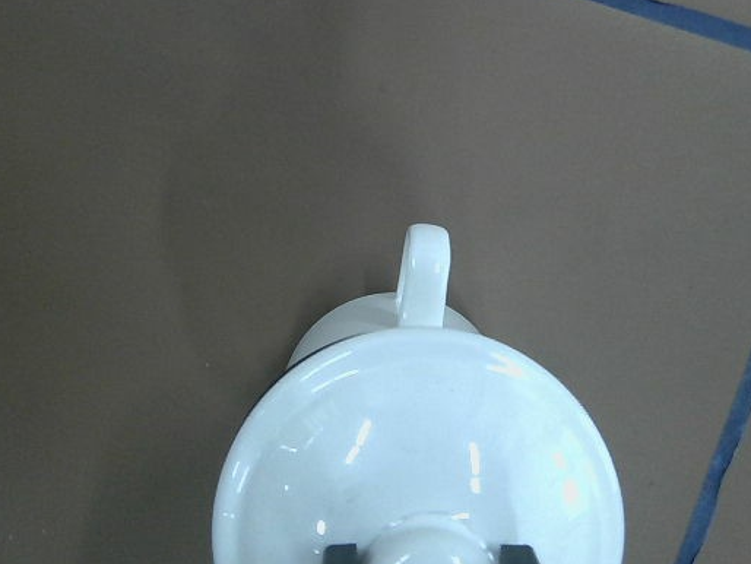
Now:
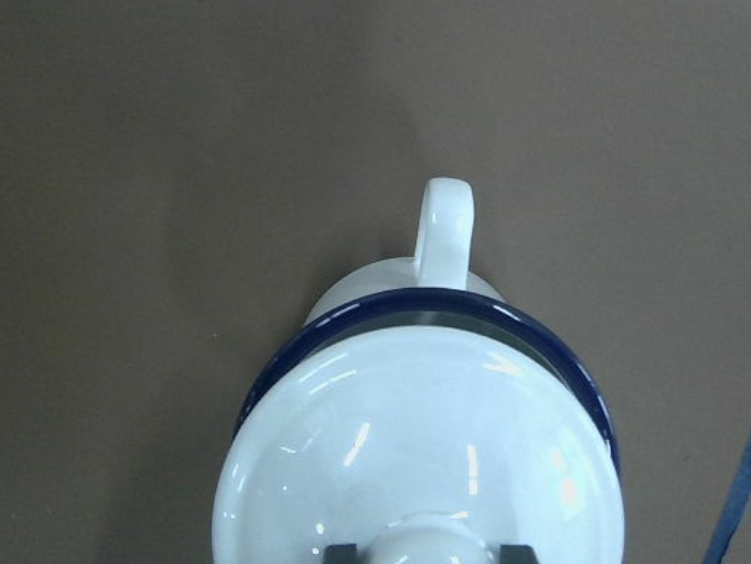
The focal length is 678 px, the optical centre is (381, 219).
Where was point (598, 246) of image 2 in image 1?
[568, 284]
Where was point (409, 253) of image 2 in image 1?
[392, 289]
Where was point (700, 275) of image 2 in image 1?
[663, 312]
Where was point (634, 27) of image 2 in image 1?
[602, 82]
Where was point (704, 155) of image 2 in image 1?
[667, 201]
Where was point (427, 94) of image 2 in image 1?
[410, 140]
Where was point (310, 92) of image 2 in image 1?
[301, 137]
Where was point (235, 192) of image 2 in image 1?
[229, 229]
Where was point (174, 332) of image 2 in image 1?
[168, 361]
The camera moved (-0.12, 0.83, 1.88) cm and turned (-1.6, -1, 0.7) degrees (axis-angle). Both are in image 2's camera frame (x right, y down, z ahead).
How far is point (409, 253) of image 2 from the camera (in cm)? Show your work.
Same point in image 1: (392, 289)
Lens distortion: small
With the camera's turn undone = (392, 289) rotated by (1.6, 1, -0.7) degrees = (405, 270)
Parallax in y = 270 - 253 = 17 px
Pixels from centre = 270 - 219 = 51 px
Depth = (focal length * move down - pixels from centre * move ahead) / parallax = (678 * 0.83 - 51 * 1.88) / 17 = (562.74 - 95.88) / 17 = 466.86 / 17 = 27.5 cm
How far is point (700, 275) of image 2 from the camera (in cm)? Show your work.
Same point in image 1: (663, 312)
Lens distortion: small
With the camera's turn undone = (663, 312) rotated by (1.6, 1, -0.7) degrees = (677, 290)
Parallax in x = 677 - 700 = -23 px
Pixels from centre = 677 - 381 = 296 px
Depth = (focal length * move right - pixels from centre * move ahead) / parallax = (678 * (-0.12) - 296 * 1.88) / (-23) = (-81.36 - 556.48) / (-23) = -637.84 / (-23) = 27.7 cm
